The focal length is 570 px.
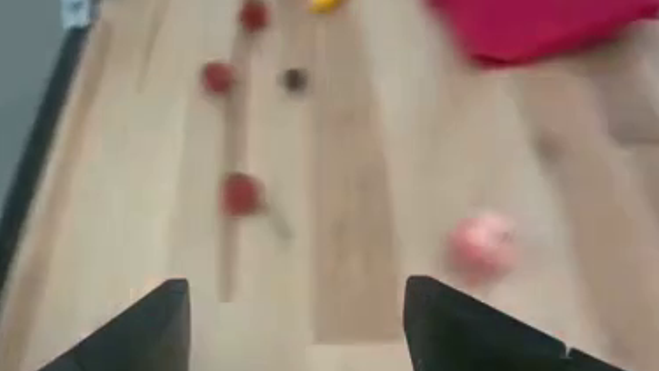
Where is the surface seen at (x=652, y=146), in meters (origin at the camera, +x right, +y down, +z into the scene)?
(0.185, -0.022, 0.360)

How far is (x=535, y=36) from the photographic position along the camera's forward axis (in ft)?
1.342

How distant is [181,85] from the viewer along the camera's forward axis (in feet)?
1.378

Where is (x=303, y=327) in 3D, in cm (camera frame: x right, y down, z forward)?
(-1.4, 7.5, 29.9)

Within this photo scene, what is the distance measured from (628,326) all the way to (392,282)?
4.40 inches

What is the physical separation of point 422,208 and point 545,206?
66 millimetres

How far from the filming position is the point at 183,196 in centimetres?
35.5

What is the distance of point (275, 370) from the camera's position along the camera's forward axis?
286mm

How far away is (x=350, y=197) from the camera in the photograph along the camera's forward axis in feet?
1.145

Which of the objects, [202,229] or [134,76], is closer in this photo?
[202,229]

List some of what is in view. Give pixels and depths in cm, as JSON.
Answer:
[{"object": "pink ball", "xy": [482, 245], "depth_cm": 30.0}]

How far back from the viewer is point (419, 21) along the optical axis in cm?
44.4

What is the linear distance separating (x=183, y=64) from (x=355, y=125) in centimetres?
14.9

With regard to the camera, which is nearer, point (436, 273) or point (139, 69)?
point (436, 273)

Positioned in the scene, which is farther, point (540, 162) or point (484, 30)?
point (484, 30)

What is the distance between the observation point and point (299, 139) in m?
0.379

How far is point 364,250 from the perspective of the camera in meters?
0.326

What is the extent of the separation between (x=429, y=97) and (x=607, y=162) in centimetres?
11.1
